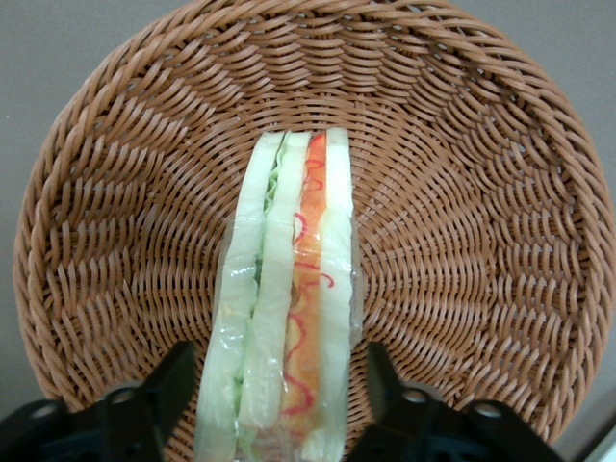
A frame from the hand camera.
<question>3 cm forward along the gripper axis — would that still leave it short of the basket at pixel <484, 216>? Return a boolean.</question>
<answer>True</answer>
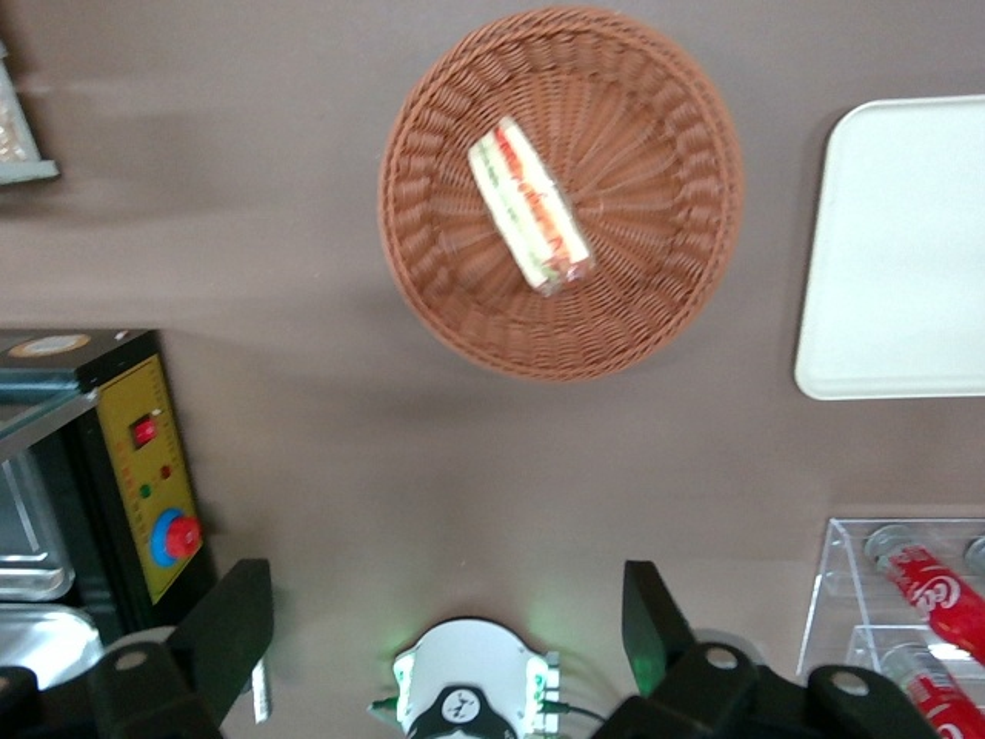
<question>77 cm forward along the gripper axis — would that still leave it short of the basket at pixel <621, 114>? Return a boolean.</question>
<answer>False</answer>
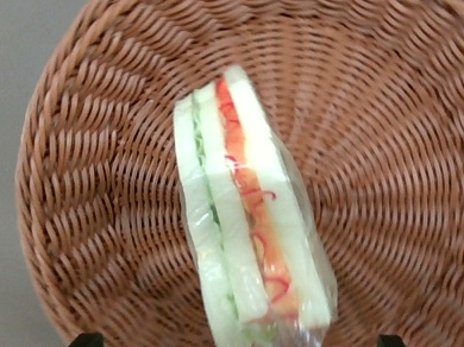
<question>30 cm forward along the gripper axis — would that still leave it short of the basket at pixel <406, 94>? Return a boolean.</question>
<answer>False</answer>
